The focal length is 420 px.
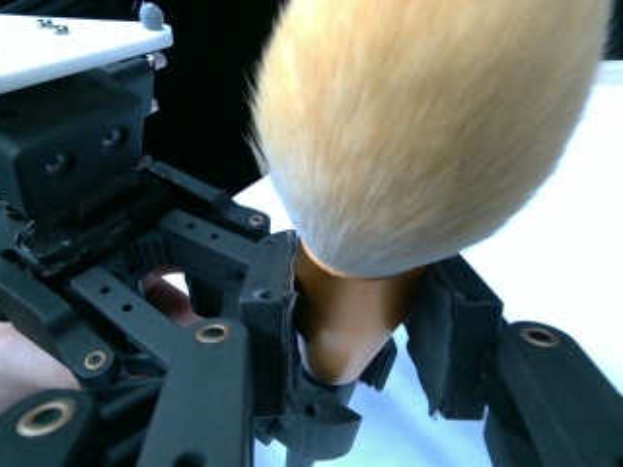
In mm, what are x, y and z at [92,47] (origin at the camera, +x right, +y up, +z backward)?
(-55, 47, -105)

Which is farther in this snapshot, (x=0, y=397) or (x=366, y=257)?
(x=0, y=397)

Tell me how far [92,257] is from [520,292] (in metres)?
0.217

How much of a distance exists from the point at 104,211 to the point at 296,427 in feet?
0.303

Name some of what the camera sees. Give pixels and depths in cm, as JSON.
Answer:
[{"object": "tapered gold collar", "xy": [345, 322], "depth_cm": 8.3}]

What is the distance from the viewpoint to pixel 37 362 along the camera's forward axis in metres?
0.134

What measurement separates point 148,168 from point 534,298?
8.15 inches

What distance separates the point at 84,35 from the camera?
11.1 cm

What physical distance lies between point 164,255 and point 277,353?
91 millimetres

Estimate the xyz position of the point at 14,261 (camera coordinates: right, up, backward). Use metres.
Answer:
(-0.090, -0.009, -0.127)

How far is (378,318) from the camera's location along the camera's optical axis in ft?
0.272

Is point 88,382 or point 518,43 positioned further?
point 88,382

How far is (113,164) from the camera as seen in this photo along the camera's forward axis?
0.452ft

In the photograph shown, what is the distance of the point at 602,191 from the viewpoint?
275 mm

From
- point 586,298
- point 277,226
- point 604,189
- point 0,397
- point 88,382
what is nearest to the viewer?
point 88,382

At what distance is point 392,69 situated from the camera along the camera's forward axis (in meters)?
0.048

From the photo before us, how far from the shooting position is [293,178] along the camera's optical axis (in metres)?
0.062

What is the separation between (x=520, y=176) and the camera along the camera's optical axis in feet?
0.179
